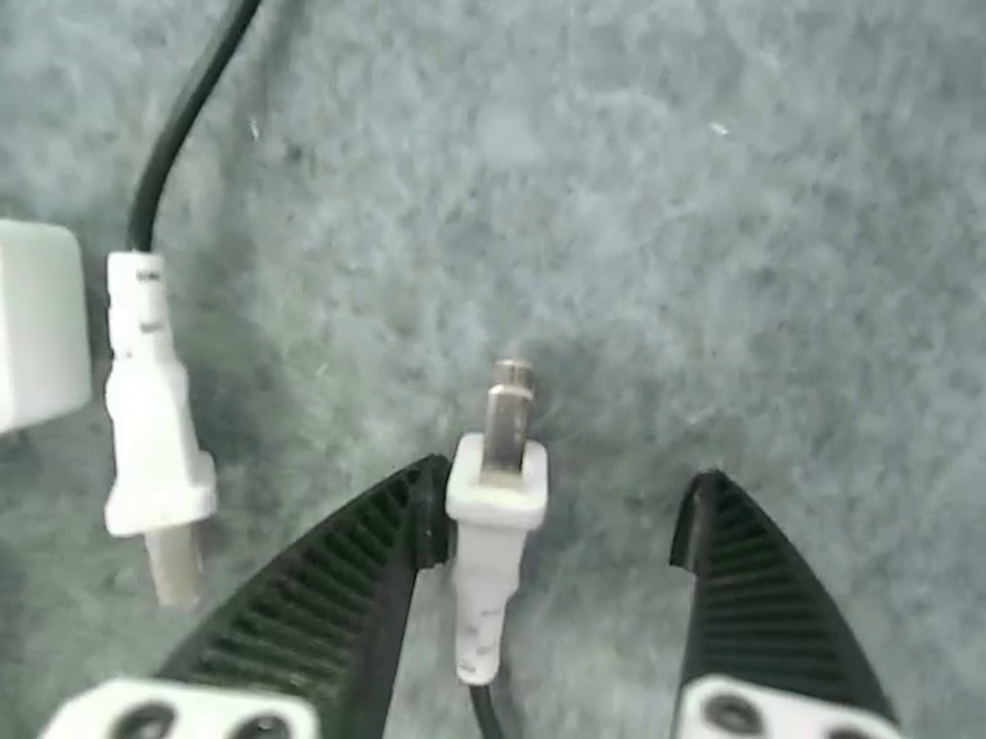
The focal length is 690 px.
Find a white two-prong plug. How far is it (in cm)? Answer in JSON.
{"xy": [493, 493], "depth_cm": 10.2}
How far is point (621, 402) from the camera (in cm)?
12.1
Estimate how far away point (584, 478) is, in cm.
12.3
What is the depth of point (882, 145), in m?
0.12
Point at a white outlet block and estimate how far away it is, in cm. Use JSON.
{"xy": [34, 341], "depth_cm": 10.0}
